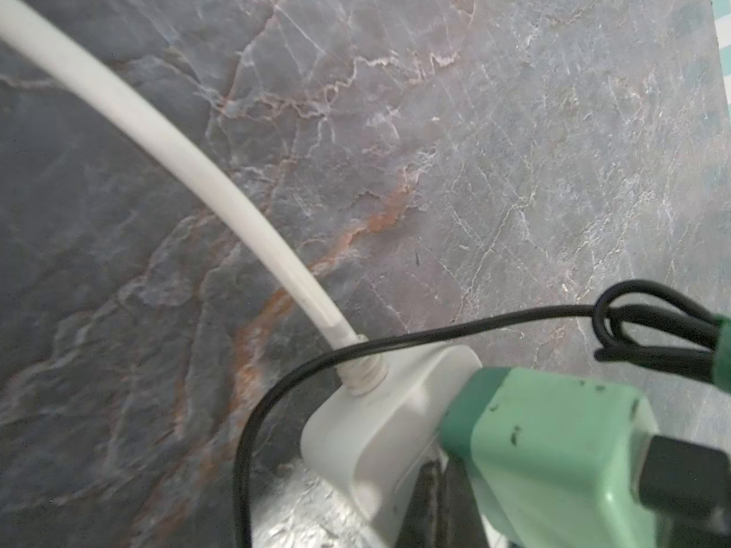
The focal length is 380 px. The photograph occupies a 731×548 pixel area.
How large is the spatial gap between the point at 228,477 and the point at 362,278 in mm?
61

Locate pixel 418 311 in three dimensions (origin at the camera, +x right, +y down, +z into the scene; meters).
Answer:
(0.020, 0.012, 0.132)

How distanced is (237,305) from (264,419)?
1.16 inches

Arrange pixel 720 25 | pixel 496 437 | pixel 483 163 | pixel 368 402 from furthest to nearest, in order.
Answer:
pixel 720 25 → pixel 483 163 → pixel 368 402 → pixel 496 437

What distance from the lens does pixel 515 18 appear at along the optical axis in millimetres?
167

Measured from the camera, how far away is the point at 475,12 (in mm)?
155

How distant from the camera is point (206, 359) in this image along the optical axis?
4.01 inches

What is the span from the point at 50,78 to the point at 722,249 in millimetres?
453

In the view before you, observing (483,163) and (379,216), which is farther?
(483,163)

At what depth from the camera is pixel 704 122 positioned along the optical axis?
0.946 ft

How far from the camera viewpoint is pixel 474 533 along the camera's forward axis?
0.222ft

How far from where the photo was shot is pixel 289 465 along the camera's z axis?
4.30 inches

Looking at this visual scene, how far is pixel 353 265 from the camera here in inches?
4.79

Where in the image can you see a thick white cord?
(157, 127)

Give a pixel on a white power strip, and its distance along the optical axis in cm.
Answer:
[359,444], 8.7 cm

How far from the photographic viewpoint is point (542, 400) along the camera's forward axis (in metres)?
0.08

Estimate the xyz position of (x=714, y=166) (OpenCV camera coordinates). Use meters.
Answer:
(0.329, -0.096, 0.298)

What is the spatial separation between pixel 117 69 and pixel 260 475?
9.8cm

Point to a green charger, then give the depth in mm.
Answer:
(553, 476), 65 mm

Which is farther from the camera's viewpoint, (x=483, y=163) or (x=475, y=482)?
(x=483, y=163)
